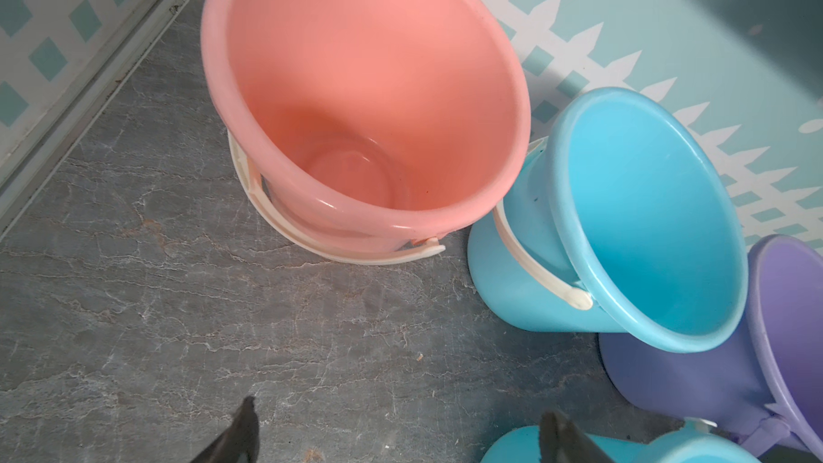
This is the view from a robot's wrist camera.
**which direction does the purple bucket located at (752, 384) need to be dragged to reach the blue bucket located at (610, 191), right or left?**
Left.

**which way does the purple bucket located at (752, 384) move in the image to get to the blue bucket located at (610, 191), up or down?**
Up.

